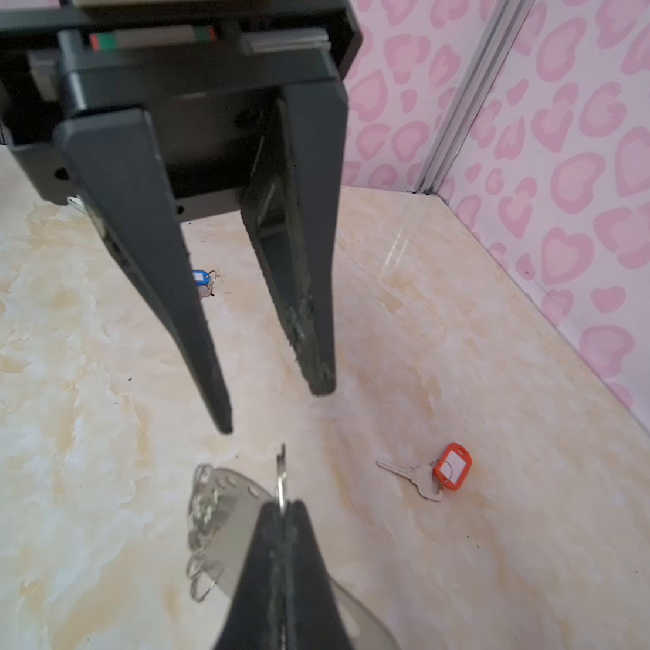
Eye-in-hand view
Q1. Depth estimate for the orange-tagged key at pixel (431, 474), please. Answer in cm.
A1. Approx. 31.5 cm.

Q2. Relative to where the hand is now, is the orange-tagged key at pixel (431, 474) left or right?
A2. Right.

